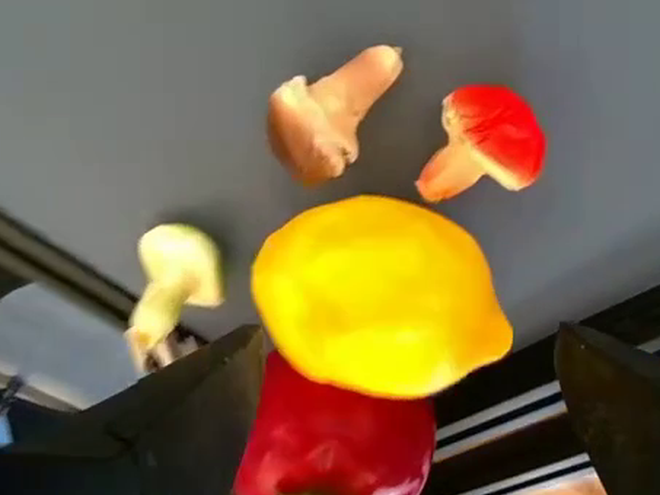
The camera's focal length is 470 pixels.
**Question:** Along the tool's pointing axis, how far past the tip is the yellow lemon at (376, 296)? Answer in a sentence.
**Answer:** The forward distance from the fingertips along the approach axis to the yellow lemon at (376, 296) is 0.8 centimeters.

